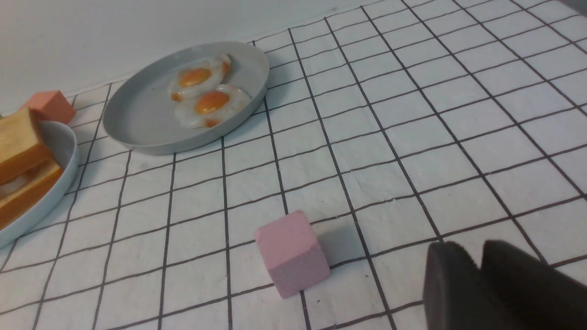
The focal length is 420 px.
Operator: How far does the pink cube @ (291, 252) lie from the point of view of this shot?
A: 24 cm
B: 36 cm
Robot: A: 24 cm
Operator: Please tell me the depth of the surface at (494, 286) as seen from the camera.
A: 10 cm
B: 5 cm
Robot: A: 10 cm
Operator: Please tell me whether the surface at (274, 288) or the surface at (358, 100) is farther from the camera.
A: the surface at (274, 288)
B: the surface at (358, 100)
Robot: B: the surface at (358, 100)
